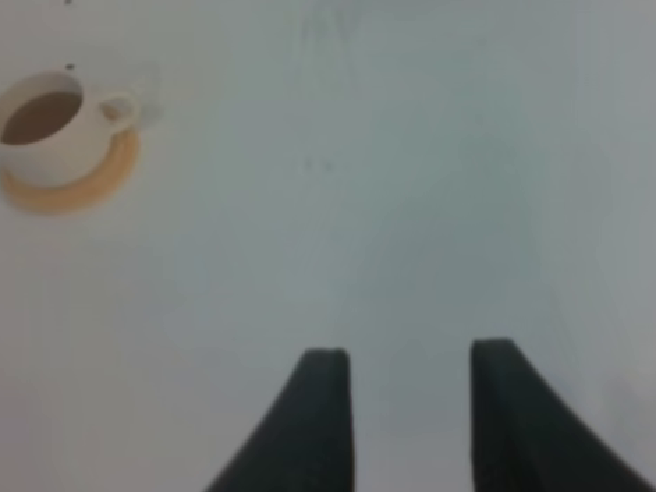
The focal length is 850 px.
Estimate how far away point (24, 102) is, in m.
0.470
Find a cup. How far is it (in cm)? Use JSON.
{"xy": [52, 131], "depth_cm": 47.2}
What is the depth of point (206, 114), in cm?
50.5
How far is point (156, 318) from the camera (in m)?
0.421
